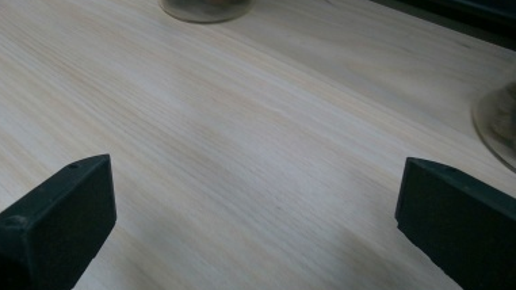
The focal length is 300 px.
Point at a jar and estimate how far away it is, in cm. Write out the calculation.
Position in the image: (195, 2)
Edge pixels: (160, 2), (252, 2)
Span in the image = 252 - 160 = 92 px
Physical span ~ 5.8 cm
Distance = focal length * physical span / span in the image = 300 * 5.8 / 92 = 18.9 cm
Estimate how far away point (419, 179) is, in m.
0.078
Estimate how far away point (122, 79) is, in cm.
15.4
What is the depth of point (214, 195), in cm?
11.9
